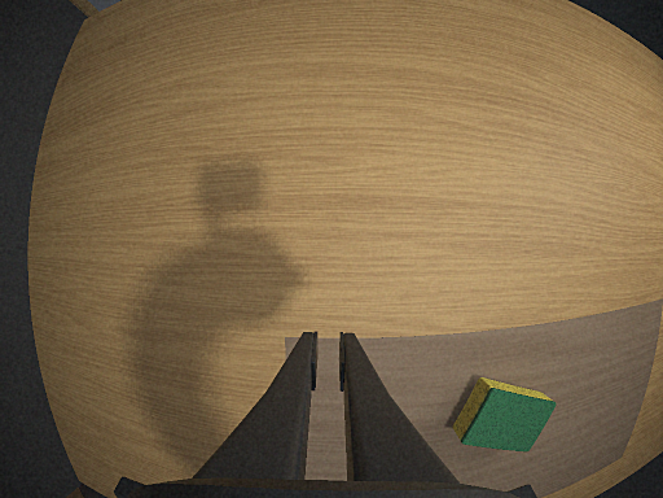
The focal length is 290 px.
Q1. Is the gap between the camera and the sponge at (503, 416) smaller than 50 cm? (Y/N)
A1. Y

Q2. Distance of pixel (64, 427) from camera < 10 cm? (Y/N)
A2. N

Q3. Is pixel (144, 95) less than 20 cm from the camera? (Y/N)
A3. N

Q4. From where this photo was taken, how far away is pixel (576, 173)?
A4. 25.8 cm

Q5. how far away is pixel (639, 135) from the camera in this shot
A5. 25.0 cm

Q6. For this image, determine the depth of pixel (227, 43).
A6. 27.9 cm

